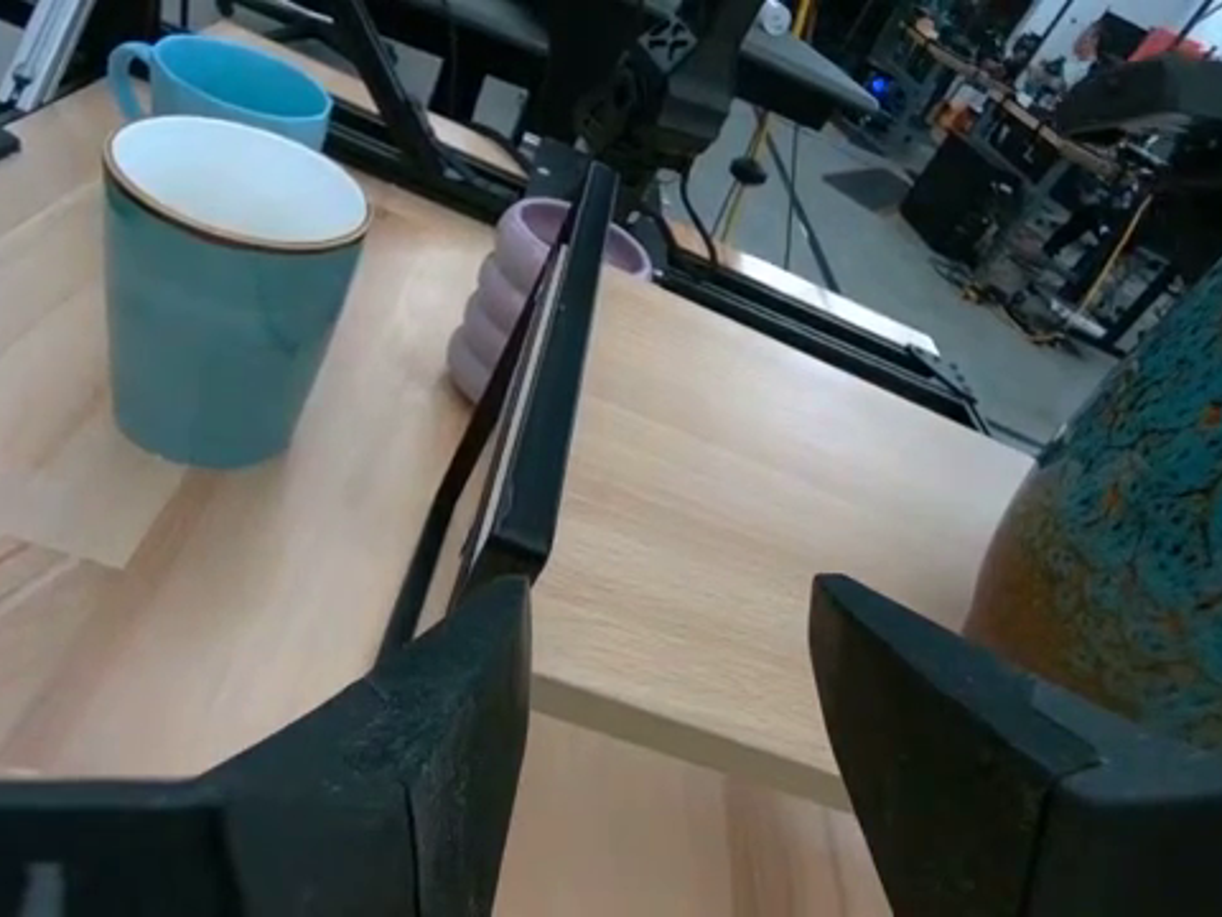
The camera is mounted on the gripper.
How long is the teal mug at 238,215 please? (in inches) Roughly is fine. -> close to 6 inches
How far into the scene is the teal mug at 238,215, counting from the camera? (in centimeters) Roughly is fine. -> Somewhere near 29 centimeters.
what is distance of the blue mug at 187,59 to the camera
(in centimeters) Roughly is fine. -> The depth is 43 centimeters.
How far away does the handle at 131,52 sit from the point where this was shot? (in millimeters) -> Somewhere near 427 millimeters.
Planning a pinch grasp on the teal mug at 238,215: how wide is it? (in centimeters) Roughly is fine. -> It measures about 8 centimeters.
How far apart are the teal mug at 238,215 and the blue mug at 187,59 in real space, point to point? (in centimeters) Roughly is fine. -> About 21 centimeters apart.
